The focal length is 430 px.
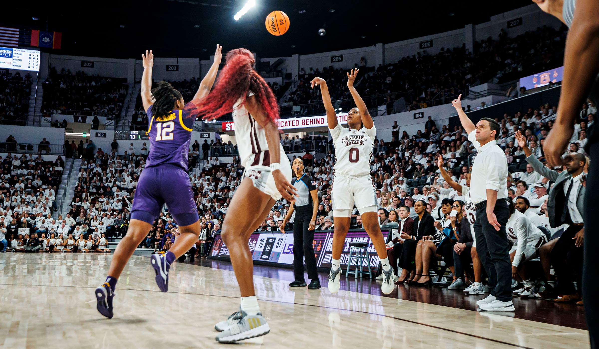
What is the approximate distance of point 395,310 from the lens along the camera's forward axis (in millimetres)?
3998

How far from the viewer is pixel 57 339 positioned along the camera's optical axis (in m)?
2.60

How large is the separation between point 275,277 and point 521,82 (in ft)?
48.7

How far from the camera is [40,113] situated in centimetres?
2728

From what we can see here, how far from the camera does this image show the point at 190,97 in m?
28.0

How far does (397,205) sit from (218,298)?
5.80 m

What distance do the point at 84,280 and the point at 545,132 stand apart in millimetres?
11299

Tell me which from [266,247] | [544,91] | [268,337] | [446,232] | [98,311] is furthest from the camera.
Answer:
[544,91]

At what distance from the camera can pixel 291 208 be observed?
6.91 meters

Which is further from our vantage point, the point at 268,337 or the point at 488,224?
the point at 488,224

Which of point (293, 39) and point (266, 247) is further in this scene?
point (293, 39)

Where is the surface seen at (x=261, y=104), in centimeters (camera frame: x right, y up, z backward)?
(-27, 48, -296)

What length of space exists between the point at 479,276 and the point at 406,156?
12.2 m

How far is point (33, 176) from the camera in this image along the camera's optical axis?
22.5 m

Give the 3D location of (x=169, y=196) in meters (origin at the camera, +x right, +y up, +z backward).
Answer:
(-1.09, -0.19, -3.57)

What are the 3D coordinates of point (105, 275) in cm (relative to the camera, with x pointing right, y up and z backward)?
(-324, -169, -712)

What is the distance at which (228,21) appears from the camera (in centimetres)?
2514

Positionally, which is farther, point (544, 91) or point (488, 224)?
point (544, 91)

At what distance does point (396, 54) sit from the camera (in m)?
27.7

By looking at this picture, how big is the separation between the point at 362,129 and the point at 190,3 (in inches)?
781

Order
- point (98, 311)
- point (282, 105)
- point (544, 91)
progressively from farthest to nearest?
point (282, 105) → point (544, 91) → point (98, 311)

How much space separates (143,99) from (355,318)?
268 centimetres

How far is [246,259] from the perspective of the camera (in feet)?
9.13
